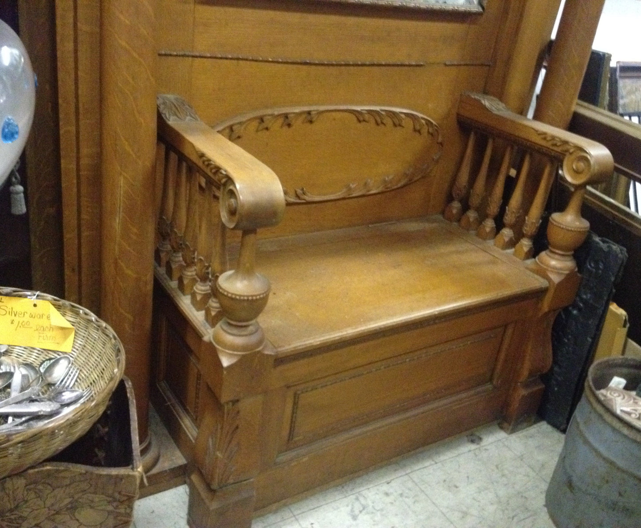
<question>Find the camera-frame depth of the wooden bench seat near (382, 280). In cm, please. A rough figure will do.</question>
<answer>Depth: 263 centimeters.</answer>
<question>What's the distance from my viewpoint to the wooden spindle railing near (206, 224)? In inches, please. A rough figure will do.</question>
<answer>Approximately 92 inches.</answer>
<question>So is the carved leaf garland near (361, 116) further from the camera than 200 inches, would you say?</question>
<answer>no</answer>
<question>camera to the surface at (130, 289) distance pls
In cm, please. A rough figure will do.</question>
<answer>Roughly 235 centimeters.</answer>
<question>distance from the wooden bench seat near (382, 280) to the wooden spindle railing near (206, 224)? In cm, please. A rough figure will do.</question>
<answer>About 52 centimeters apart.</answer>
